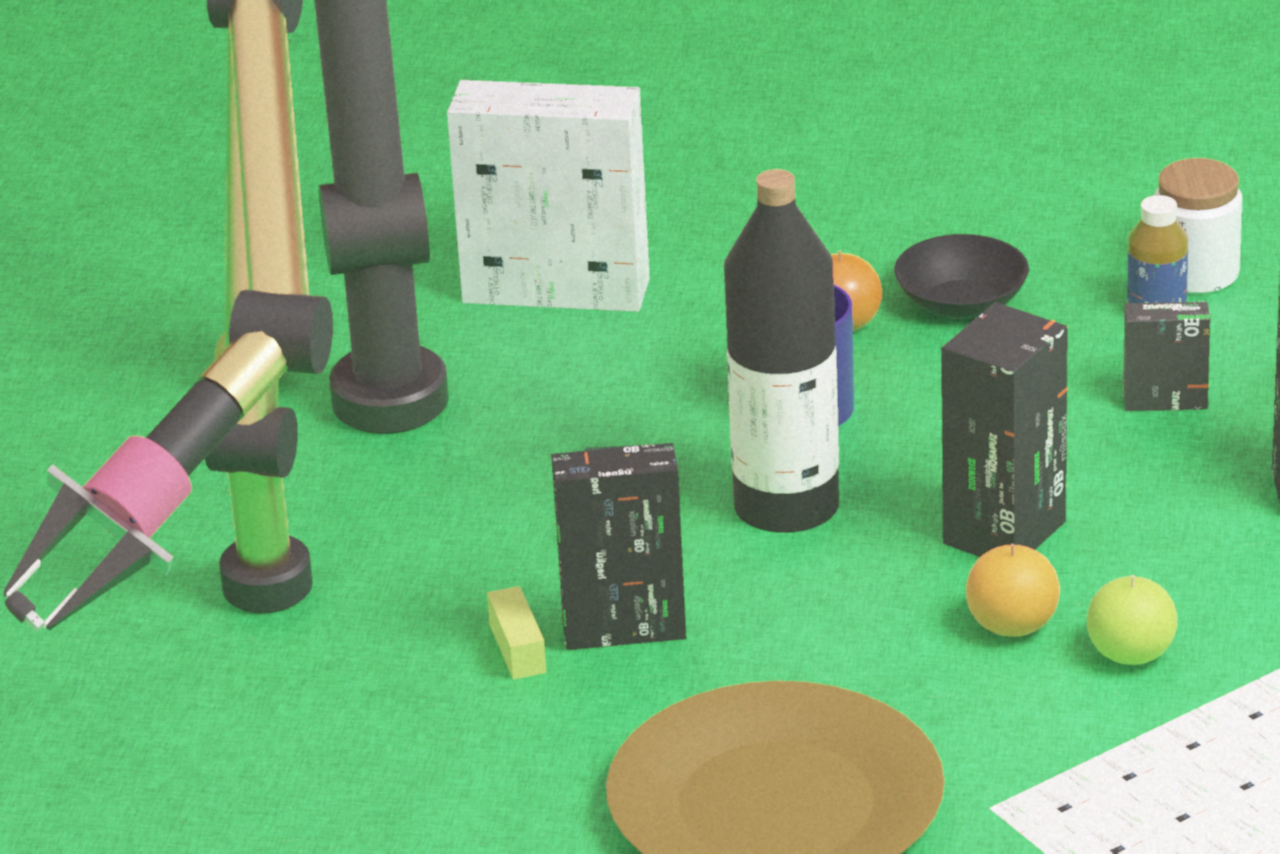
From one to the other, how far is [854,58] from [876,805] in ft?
3.84

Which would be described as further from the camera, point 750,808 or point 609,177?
point 609,177

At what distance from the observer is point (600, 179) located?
152.64 inches

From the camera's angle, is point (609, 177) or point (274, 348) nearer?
point (274, 348)

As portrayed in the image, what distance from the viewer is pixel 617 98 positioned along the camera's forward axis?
387.0 cm

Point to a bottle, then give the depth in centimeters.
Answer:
[781,366], 356.1 centimeters

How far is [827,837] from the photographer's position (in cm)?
331.1

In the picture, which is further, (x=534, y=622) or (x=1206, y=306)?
(x=1206, y=306)

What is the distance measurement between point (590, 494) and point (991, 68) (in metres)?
1.00

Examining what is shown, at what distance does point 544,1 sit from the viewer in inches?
174.98

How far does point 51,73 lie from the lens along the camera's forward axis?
436.7 cm

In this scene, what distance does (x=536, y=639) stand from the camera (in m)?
3.49

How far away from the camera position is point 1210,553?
11.807ft

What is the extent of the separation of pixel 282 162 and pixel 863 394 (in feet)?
2.36

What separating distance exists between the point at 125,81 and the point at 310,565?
90.2cm

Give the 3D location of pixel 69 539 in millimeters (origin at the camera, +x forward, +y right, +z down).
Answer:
(3691, -474, 93)

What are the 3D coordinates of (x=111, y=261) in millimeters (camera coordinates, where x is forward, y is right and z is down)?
(4062, -483, -151)

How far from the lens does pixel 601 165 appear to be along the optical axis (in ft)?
12.69
